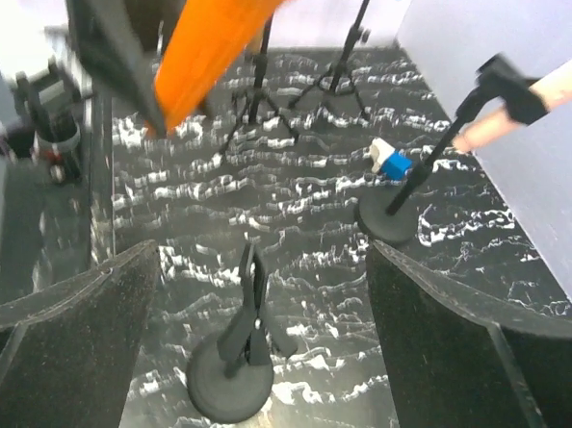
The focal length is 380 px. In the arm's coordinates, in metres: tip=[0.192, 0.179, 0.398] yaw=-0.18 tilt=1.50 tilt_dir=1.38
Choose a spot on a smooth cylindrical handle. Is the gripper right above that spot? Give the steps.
Smooth cylindrical handle: at (554, 87)
Where the gripper would land: (235, 336)
Offset right in the image: about 0.310 m
Offset up in the image: about 0.247 m
Image right, in the arm's axes = (cos(yaw), sin(yaw)) = (cos(-0.18), sin(-0.18)) = (0.984, -0.179)
Image up, in the arm's axes = (-sin(yaw), cos(yaw)) = (0.179, 0.984)
Move = offset right * image right + offset up * image up = 0.310 * (0.984, -0.179) + 0.247 * (0.179, 0.984) = (0.349, 0.188) m
Goal = tip + move = (0.192, 0.179) + (0.349, 0.188) = (0.541, 0.367) m
Length of the move = sqrt(0.349^2 + 0.188^2) = 0.396 m
Lined up (within 0.02 m)? 0.396 >= 0.02, so no
